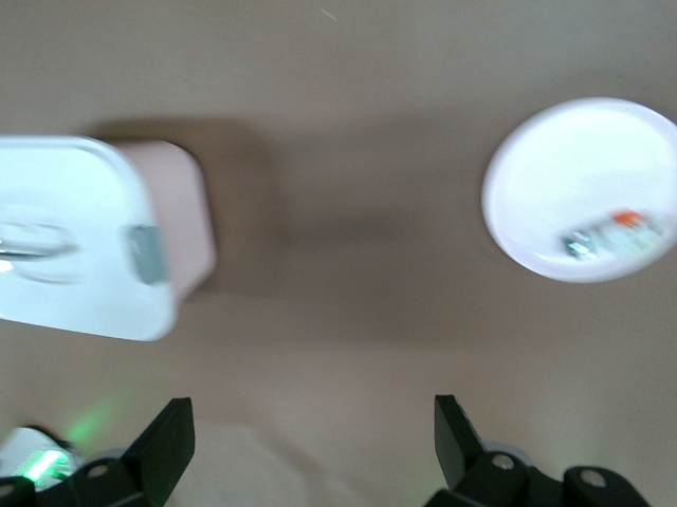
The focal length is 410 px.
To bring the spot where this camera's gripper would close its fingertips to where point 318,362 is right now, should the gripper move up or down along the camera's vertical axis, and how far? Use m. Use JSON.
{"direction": "down", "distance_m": 0.103}

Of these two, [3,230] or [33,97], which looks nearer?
[3,230]

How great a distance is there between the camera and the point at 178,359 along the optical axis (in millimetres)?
708

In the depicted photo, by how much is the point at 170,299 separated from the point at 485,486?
1.422ft

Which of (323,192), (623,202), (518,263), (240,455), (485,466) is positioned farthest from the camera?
(240,455)

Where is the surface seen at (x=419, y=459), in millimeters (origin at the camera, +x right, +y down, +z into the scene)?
(123, 322, 639)

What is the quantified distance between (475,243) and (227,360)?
437 mm

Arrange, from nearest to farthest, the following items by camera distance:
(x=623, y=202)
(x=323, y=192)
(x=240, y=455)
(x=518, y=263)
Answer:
1. (x=623, y=202)
2. (x=518, y=263)
3. (x=323, y=192)
4. (x=240, y=455)

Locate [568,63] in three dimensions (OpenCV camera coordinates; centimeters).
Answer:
(21.3, -17.9, 38.0)

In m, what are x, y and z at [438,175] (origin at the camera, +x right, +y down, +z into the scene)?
(0.108, -0.088, 0.456)

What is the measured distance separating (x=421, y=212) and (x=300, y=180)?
15.2 centimetres

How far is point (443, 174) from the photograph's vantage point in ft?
1.488

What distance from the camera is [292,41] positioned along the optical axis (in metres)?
0.442

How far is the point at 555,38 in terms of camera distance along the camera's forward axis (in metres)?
0.375

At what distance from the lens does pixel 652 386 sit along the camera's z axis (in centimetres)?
48.1

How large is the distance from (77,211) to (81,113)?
0.214 meters

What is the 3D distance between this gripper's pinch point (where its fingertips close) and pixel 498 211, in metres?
0.349

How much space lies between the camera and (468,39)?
39.5cm

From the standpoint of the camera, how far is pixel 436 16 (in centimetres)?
39.5

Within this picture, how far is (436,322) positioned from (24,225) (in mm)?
504

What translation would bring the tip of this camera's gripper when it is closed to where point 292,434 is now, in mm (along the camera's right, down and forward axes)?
(-73, 249, 536)

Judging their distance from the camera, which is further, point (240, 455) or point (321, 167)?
point (240, 455)

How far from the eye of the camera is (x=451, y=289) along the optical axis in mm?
506

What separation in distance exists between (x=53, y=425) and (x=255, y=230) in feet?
2.570

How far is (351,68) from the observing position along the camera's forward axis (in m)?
0.436

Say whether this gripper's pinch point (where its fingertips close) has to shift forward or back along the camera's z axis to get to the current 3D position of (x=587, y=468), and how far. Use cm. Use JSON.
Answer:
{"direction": "back", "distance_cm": 6.3}

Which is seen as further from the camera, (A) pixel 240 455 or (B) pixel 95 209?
(A) pixel 240 455
